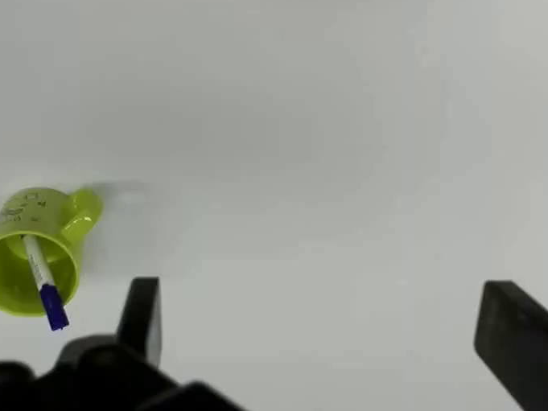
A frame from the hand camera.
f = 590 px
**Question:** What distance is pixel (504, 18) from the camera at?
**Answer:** ~58.9 centimetres

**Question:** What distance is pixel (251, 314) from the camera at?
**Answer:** ~67.1 centimetres

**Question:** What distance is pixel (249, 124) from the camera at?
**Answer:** ~57.3 centimetres

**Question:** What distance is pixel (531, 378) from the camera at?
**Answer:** ~13.9 centimetres

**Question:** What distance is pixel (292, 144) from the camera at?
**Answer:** ~59.3 centimetres

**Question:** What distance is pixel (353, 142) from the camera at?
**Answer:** ~60.8 centimetres

